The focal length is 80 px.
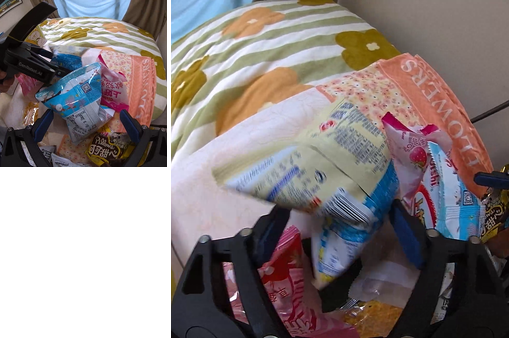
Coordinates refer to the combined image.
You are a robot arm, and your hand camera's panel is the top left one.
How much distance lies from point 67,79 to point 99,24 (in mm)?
875

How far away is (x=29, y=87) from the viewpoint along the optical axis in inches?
6.36

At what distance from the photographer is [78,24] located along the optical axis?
757 mm

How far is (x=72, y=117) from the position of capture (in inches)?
3.99

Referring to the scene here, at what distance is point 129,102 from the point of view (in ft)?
0.514

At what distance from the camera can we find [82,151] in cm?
12.5

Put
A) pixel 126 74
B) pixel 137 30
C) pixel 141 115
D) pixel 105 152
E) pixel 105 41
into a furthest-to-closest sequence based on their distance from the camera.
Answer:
pixel 137 30
pixel 105 41
pixel 126 74
pixel 141 115
pixel 105 152

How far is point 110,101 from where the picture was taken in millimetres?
160

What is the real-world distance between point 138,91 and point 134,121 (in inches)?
4.81

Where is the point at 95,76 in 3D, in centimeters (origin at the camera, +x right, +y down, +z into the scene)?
(1.9, -1.1, 12.2)

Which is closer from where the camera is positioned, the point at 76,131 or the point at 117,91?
the point at 76,131

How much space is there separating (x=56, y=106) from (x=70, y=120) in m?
0.028

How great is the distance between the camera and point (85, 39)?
1.806 feet

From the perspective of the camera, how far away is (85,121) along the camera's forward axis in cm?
10.4

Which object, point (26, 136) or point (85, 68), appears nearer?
point (26, 136)

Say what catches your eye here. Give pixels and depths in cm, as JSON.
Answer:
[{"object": "yellow box", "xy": [37, 35], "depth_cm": 24.3}, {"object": "pink strawberry bag", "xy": [112, 92], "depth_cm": 15.0}, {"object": "QR code", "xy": [86, 87], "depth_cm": 11.1}, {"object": "green-striped flowered quilt", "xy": [98, 34], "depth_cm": 58.3}]

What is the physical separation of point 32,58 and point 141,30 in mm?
1110

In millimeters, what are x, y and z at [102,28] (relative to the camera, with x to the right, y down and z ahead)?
(184, -556, 636)
